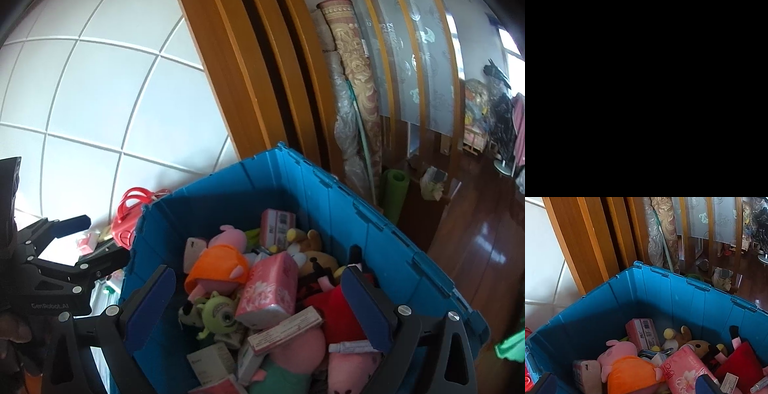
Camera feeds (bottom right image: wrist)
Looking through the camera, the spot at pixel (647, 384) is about 0.286 m away.
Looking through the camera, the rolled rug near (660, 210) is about 0.997 m away.
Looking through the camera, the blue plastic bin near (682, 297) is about 0.440 m away.
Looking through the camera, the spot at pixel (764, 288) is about 2.126 m away.
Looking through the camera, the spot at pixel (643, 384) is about 0.286 m away.
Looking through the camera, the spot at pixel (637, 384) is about 0.285 m away.
